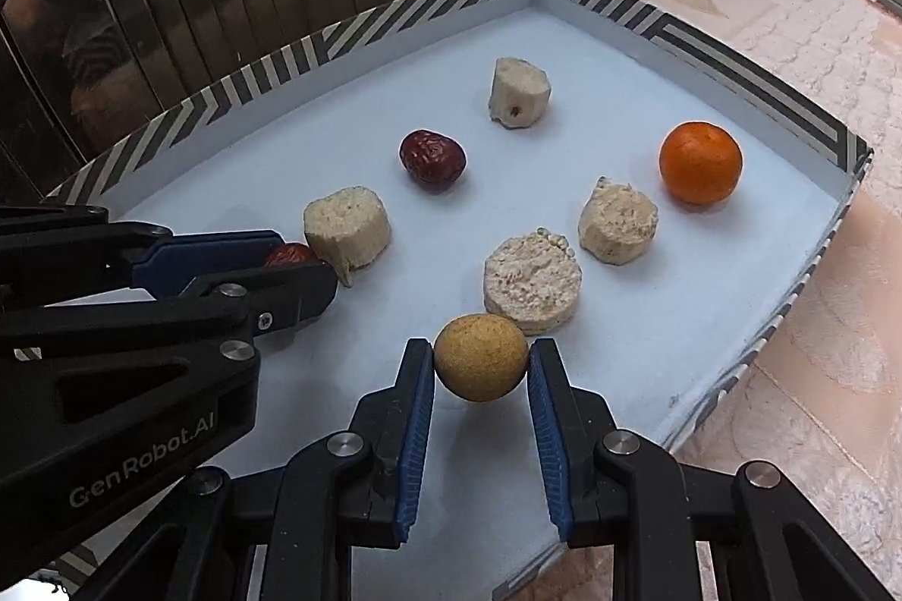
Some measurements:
[request] Is it false that the red date @ x=432, y=158 is closer to the camera than the tan round fruit @ x=478, y=349?
[reply] Yes.
[request] After rotating the image 180 degrees, would the red date @ x=432, y=158 be shown lower than the tan round fruit @ x=478, y=349?
[reply] Yes.
